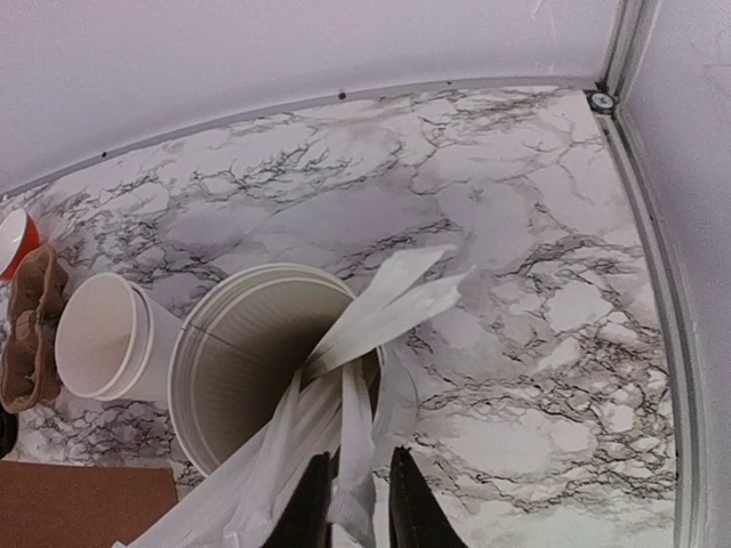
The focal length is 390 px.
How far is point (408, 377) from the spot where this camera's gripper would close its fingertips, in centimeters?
19.9

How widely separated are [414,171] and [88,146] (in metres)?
0.54

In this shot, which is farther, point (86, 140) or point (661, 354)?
point (86, 140)

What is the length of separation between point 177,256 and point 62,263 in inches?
8.81

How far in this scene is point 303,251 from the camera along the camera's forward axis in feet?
1.18

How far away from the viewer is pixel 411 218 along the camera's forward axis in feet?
1.15

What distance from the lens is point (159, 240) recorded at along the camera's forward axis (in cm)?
41.1

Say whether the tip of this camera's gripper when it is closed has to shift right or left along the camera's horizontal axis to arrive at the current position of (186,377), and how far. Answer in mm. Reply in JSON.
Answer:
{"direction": "left", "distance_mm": 84}

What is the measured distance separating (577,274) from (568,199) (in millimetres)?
75

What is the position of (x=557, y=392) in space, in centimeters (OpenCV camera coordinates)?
(15.2, 9.1, 26.2)

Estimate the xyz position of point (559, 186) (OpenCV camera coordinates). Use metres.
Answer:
(0.189, -0.079, 0.330)

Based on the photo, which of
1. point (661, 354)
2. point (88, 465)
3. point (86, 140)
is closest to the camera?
point (661, 354)

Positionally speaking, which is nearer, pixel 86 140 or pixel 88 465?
pixel 88 465

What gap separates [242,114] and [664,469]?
58.1 cm

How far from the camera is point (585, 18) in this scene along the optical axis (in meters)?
0.32

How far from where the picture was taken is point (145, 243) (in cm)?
41.4

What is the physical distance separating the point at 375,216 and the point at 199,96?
0.31 metres

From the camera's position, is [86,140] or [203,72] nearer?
[203,72]

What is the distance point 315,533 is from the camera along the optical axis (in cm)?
6.2

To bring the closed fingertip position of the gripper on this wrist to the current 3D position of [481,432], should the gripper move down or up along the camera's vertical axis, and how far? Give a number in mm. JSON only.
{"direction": "down", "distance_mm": 66}

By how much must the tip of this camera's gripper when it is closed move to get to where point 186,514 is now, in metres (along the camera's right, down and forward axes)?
(-0.060, 0.033, 0.017)

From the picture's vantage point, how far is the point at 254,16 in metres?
0.36

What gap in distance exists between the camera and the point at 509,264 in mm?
312

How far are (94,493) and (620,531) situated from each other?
15.05 inches

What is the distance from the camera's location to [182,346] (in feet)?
0.57

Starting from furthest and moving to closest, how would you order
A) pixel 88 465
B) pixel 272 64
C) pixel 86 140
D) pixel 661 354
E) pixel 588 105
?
pixel 86 140
pixel 272 64
pixel 588 105
pixel 88 465
pixel 661 354

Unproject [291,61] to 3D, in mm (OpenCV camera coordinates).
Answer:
(-76, -247, 416)
